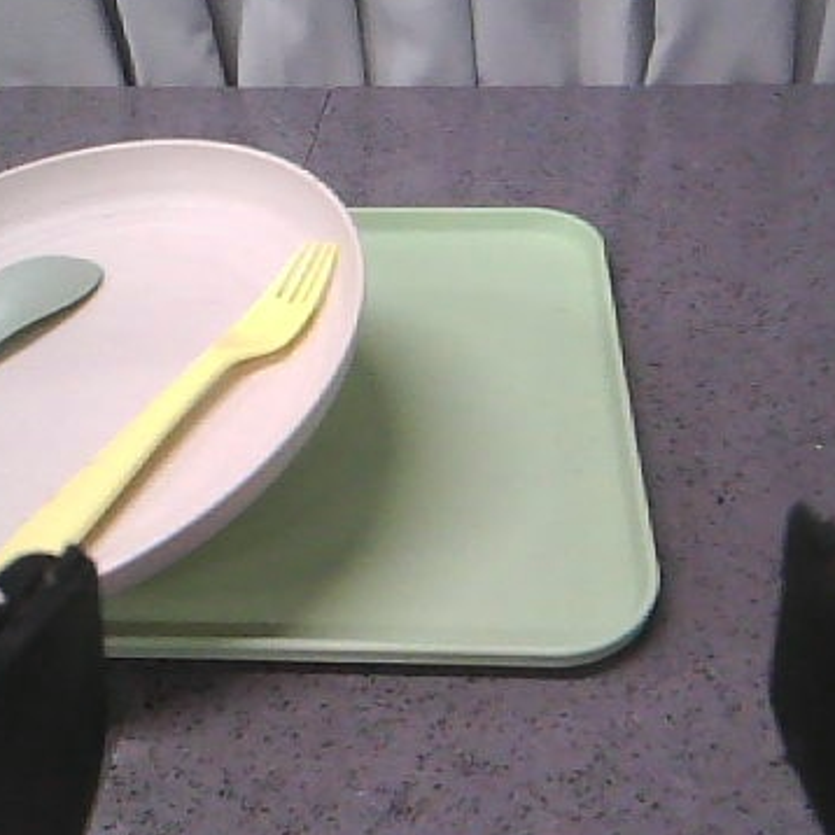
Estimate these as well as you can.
(1) If the camera image were flipped horizontally, on which side of the spoon located at x=33, y=290 would the fork located at x=278, y=316 appear, left or right?
Solution: Left
(2) Interpolating halfway from the spoon located at x=33, y=290 toward the fork located at x=278, y=316, is the new point to the left or right of where you started?
Solution: Right
